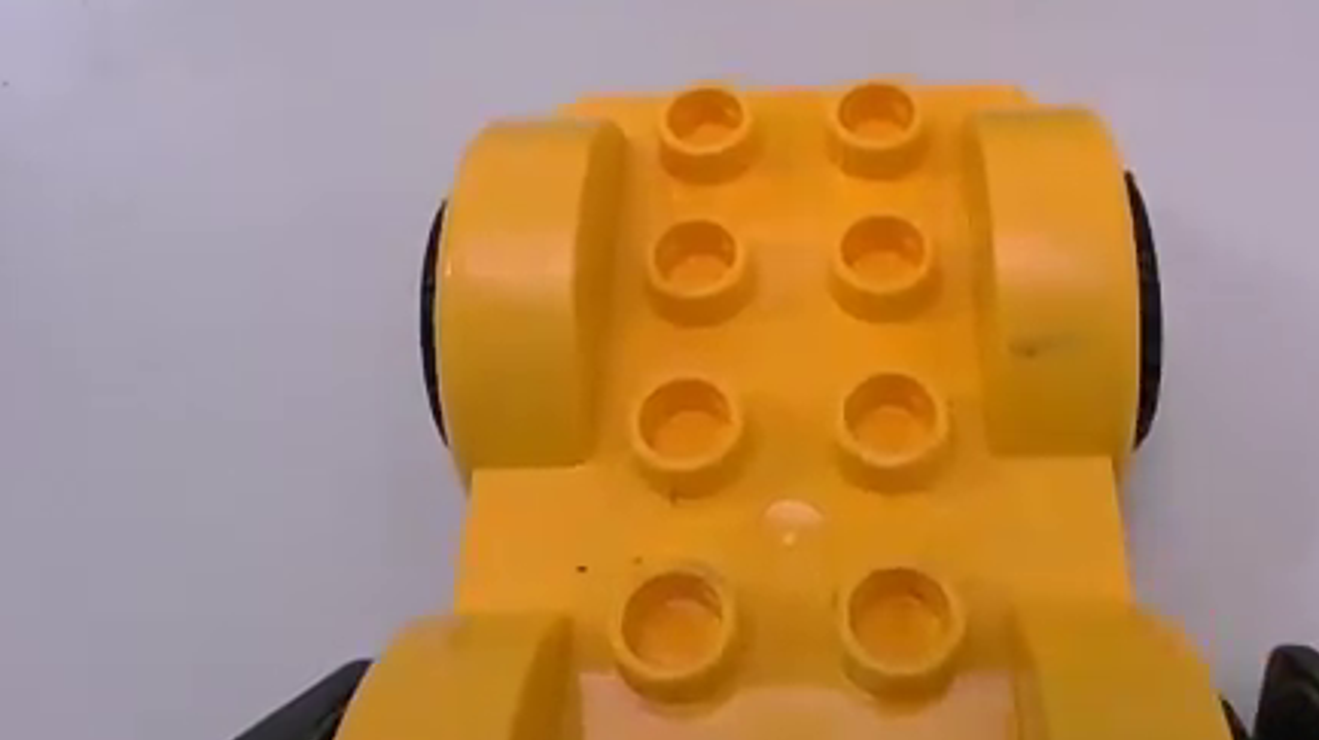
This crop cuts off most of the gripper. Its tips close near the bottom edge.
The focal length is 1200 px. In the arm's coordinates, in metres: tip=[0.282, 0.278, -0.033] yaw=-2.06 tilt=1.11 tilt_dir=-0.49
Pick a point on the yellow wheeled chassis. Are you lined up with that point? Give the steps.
Yellow wheeled chassis: pixel (799, 455)
Spot straight below the gripper: (831, 726)
Error right in the picture ≈ -0.002 m
Error up in the picture ≈ 0.017 m
Picture right, in the arm's axes = (cos(yaw), sin(yaw)) = (cos(-2.06), sin(-2.06)) = (-0.470, -0.883)
Picture up, in the arm's axes = (-sin(yaw), cos(yaw)) = (0.883, -0.470)
Move = error right * picture right + error up * picture up = -0.002 * (-0.470, -0.883) + 0.017 * (0.883, -0.470) = (0.016, -0.006) m
New position = tip + move = (0.282, 0.278) + (0.016, -0.006) = (0.298, 0.272) m
Distance to move = sqrt(0.016^2 + (-0.006)^2) = 0.017 m
Lined up (within 0.02 m)? 0.017 < 0.02, so yes
